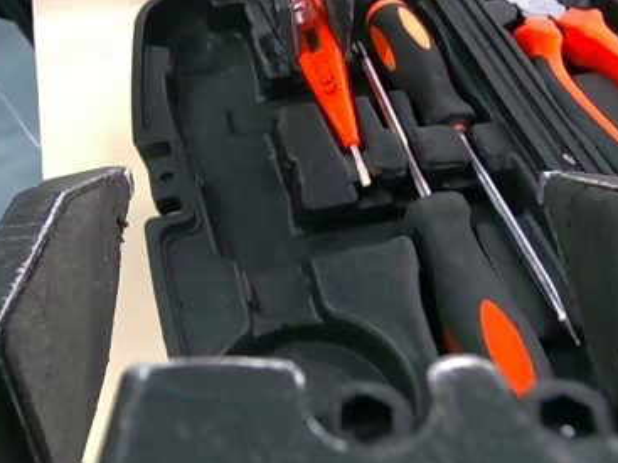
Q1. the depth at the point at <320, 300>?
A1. 20.8 cm

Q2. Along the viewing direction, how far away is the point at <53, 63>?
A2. 31.6 cm

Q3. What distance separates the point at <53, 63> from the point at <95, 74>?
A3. 2.5 cm

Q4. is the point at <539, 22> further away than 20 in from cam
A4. No

